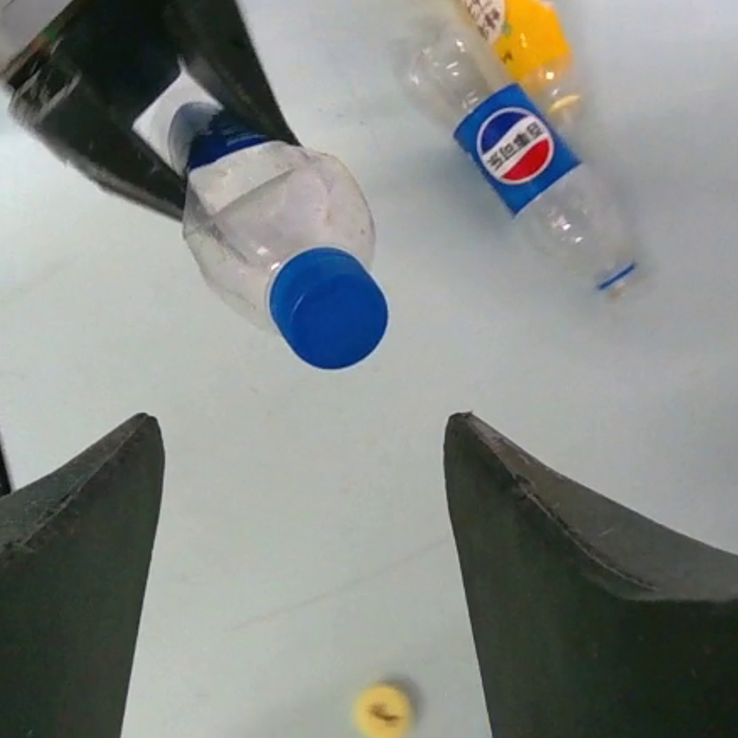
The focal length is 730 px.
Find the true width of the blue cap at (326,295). 0.028 m
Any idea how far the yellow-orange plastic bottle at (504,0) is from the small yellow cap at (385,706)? 0.490 m
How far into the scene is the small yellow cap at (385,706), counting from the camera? 0.414 m
